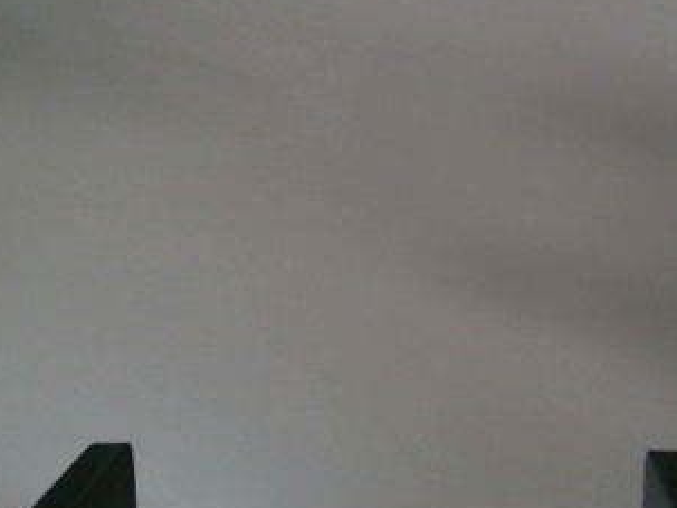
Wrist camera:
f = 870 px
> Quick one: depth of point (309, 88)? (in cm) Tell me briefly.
I'd say 43.2 centimetres.
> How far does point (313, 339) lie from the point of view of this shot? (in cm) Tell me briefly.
Close to 49.2 centimetres.
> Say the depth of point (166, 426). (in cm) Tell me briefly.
About 54.6 centimetres.
